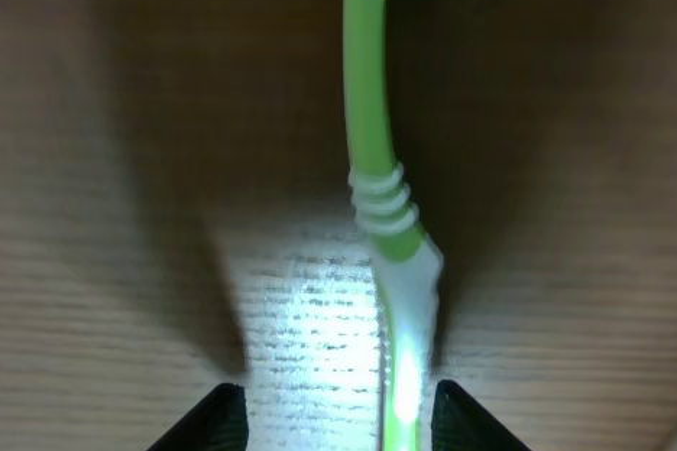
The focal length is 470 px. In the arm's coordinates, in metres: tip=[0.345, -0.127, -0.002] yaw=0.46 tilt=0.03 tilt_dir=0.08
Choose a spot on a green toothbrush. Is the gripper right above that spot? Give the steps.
Green toothbrush: pixel (404, 252)
Where the gripper would land: (320, 378)
Offset right in the image ≈ 0.013 m
Offset up in the image ≈ 0.036 m
Image right, in the arm's axes = (cos(yaw), sin(yaw)) = (cos(0.46), sin(0.46)) = (0.896, 0.444)
Image up, in the arm's axes = (-sin(yaw), cos(yaw)) = (-0.444, 0.896)
Move = offset right × image right + offset up × image up = 0.013 × (0.896, 0.444) + 0.036 × (-0.444, 0.896) = (-0.004, 0.038) m
Target = tip + move = (0.345, -0.127) + (-0.004, 0.038) = (0.341, -0.089) m
Length of the move = √((-0.004)² + 0.038²) = 0.038 m
Lined up (within 0.02 m)? 0.038 ≥ 0.02, so no
